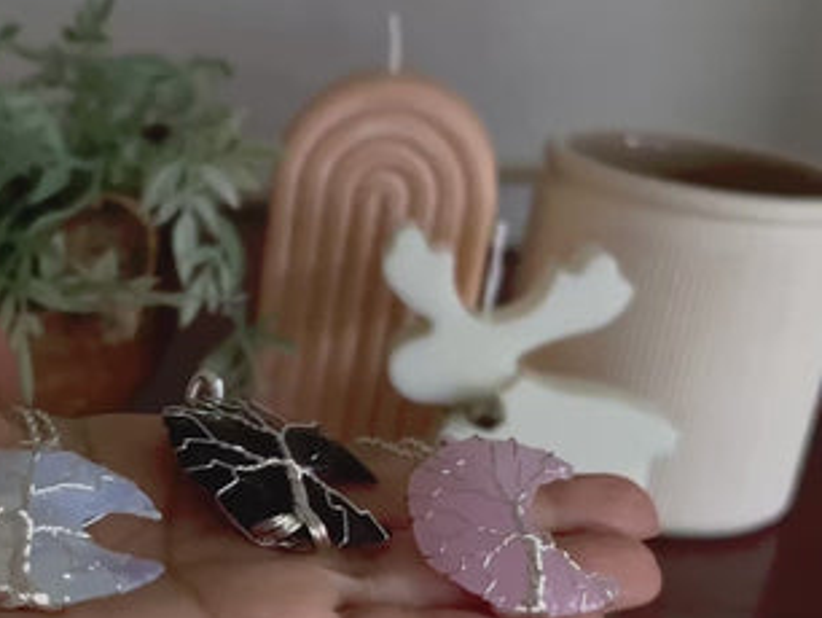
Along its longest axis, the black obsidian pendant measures 4 cm.
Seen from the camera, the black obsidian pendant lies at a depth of 37 cm.
